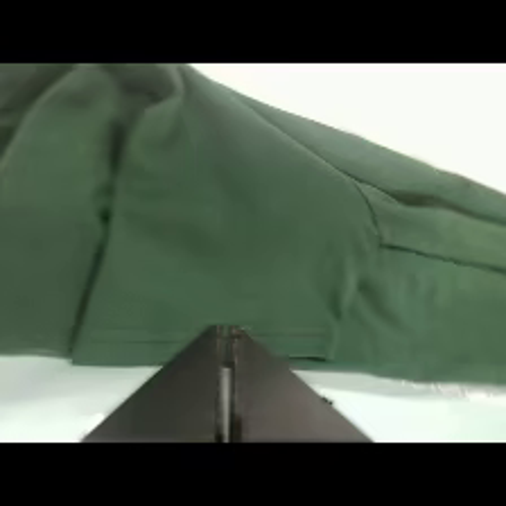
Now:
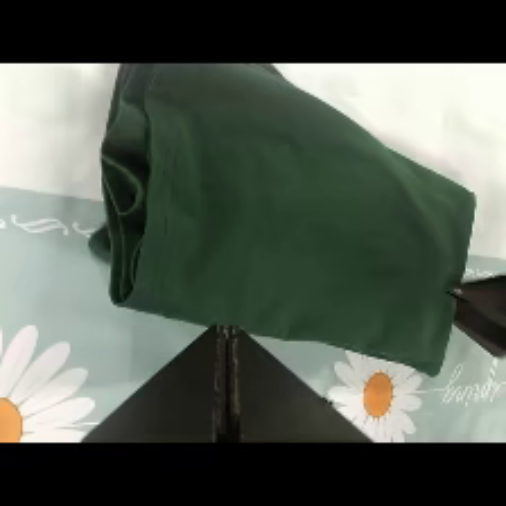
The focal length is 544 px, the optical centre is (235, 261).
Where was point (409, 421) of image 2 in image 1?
out of view
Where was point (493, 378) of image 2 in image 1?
out of view
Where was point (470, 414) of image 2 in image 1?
out of view
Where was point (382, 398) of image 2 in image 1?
out of view
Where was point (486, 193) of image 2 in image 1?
out of view
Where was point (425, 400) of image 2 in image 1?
out of view
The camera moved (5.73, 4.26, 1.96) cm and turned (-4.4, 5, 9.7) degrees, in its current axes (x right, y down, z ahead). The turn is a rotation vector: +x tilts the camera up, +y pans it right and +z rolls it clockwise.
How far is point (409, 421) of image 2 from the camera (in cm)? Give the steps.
Same point in image 1: out of view, so can't triangulate
Depth ≈ 48.7 cm
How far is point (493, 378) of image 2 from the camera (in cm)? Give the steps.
Same point in image 1: out of view, so can't triangulate
Depth ≈ 56.4 cm
